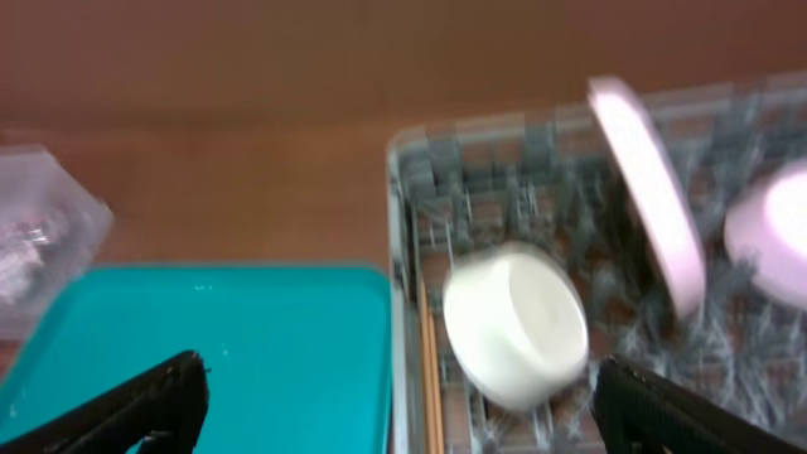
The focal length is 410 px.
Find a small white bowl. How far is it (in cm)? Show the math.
Pixel: (513, 314)
Opposite edges: (485, 256), (549, 396)
Apparent size = √((549 - 485)² + (396 - 256)²) = 154 px
Actual size ≈ 10.6 cm
Distance = focal length × actual size / apparent size = 410 × 10.6 / 154 = 28.2 cm
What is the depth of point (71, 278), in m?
0.507
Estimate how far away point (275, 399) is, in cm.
38.6
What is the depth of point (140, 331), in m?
0.454
